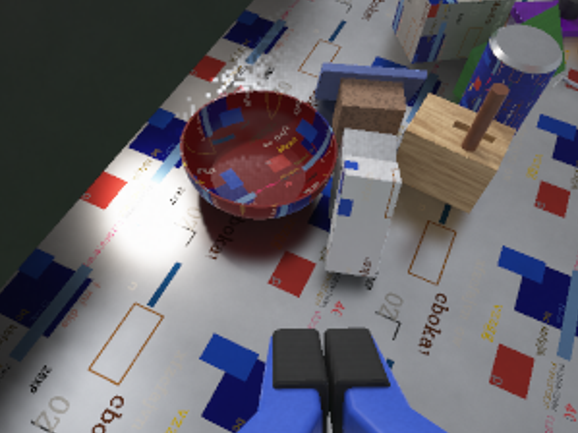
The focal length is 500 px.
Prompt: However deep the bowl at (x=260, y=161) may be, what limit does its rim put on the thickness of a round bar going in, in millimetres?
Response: about 142 mm

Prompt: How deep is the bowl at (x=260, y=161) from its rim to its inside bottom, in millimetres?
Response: about 42 mm

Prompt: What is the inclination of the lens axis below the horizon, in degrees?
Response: about 54 degrees

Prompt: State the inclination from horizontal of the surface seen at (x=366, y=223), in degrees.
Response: about 66 degrees

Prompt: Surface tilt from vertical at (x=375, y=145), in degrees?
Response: about 90 degrees

